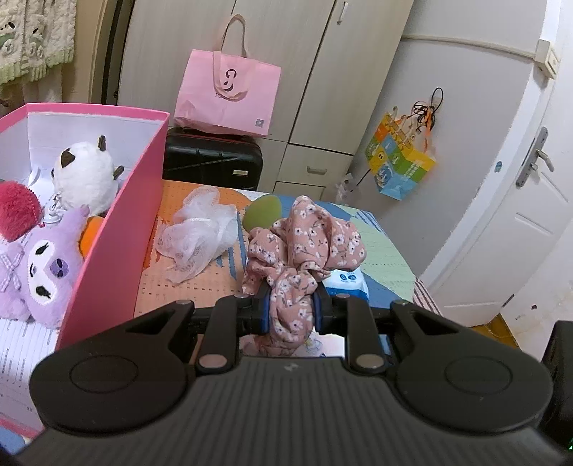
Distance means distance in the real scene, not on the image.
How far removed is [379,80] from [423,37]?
0.954ft

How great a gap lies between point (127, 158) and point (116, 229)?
170 millimetres

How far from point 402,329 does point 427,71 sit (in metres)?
1.056

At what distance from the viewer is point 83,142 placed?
208 millimetres

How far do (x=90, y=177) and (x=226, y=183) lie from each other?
640 millimetres

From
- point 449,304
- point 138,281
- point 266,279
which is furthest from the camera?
point 449,304

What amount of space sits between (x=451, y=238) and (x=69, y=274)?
2.797 feet

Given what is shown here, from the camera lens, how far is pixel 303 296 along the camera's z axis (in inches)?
4.92

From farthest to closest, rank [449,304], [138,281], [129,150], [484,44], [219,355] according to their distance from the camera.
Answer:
[449,304] → [484,44] → [129,150] → [138,281] → [219,355]

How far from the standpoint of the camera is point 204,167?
786mm

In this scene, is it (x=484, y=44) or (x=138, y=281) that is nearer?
(x=138, y=281)

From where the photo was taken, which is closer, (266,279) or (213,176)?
(266,279)

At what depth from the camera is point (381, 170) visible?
0.865 meters

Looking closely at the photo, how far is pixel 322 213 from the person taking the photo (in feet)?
0.503

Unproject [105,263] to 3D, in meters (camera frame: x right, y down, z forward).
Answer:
(-0.087, 0.020, 0.103)

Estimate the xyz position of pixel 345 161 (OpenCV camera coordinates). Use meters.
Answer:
(0.265, -0.281, 1.223)

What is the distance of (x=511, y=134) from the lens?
0.507 metres

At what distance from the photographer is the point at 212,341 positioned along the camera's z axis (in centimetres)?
7.0

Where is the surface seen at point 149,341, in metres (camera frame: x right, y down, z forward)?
(-0.040, 0.034, 0.063)

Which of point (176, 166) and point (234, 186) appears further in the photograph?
point (234, 186)

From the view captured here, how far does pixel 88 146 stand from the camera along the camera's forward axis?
0.672 feet

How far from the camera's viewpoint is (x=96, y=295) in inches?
3.62

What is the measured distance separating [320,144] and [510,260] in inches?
39.15
